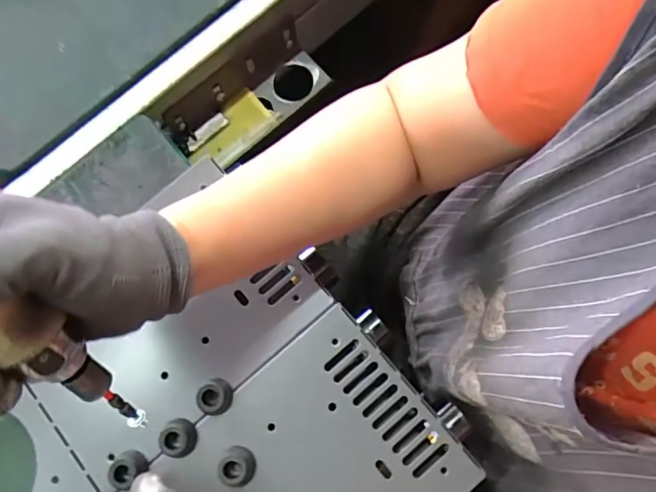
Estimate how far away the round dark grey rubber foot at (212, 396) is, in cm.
33.8
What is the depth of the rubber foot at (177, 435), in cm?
33.2
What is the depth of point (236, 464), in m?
0.321
